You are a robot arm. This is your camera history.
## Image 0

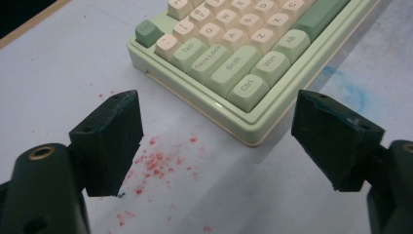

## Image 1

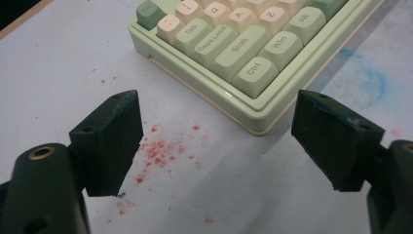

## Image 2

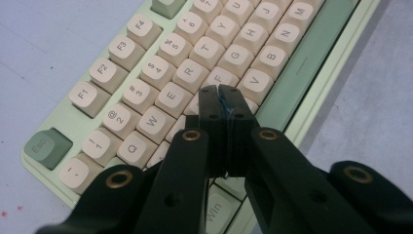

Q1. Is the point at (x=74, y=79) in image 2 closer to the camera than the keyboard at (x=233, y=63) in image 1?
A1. no

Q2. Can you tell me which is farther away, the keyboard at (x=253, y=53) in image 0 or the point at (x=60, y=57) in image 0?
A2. the point at (x=60, y=57) in image 0

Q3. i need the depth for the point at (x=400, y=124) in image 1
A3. 11.2 centimeters

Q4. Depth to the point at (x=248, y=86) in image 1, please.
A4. 11.8 centimeters

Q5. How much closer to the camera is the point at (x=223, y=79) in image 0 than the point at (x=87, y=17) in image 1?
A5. 12.9 centimeters

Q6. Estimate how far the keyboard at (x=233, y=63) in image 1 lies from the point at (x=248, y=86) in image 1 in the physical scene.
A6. 1.7 centimeters

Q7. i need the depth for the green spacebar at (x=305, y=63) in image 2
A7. 12.3 centimeters

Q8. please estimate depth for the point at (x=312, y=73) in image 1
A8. 12.7 centimeters

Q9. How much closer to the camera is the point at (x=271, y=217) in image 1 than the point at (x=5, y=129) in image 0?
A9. 10.1 centimeters

